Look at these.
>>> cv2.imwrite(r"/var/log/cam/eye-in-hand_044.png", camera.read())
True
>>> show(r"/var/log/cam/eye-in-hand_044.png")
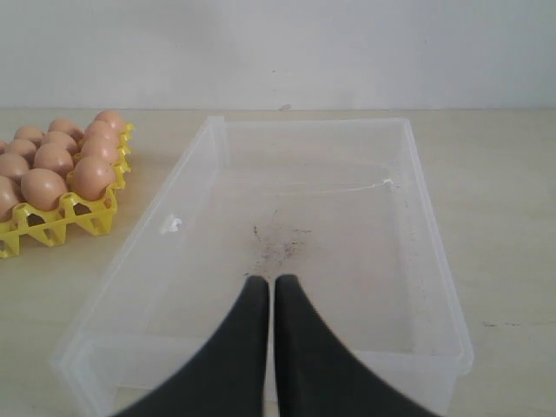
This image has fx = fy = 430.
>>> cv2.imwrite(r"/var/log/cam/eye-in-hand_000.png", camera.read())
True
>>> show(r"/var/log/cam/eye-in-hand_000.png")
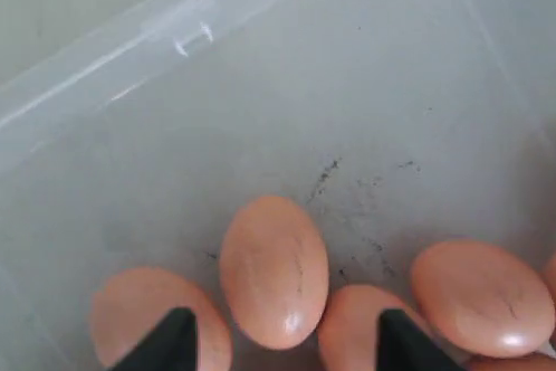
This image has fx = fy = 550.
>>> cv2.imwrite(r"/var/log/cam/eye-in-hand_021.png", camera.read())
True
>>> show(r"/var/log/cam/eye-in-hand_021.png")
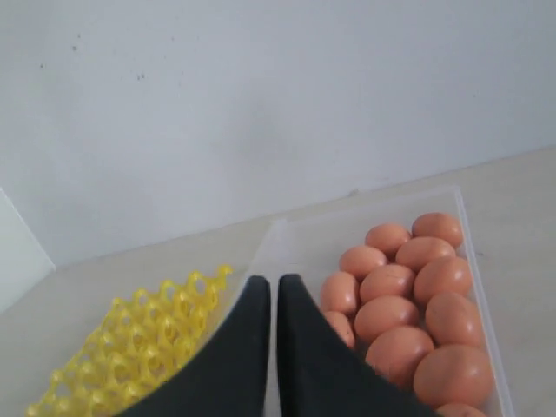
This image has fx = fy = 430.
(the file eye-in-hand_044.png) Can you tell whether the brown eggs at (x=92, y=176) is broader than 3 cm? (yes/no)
Yes.
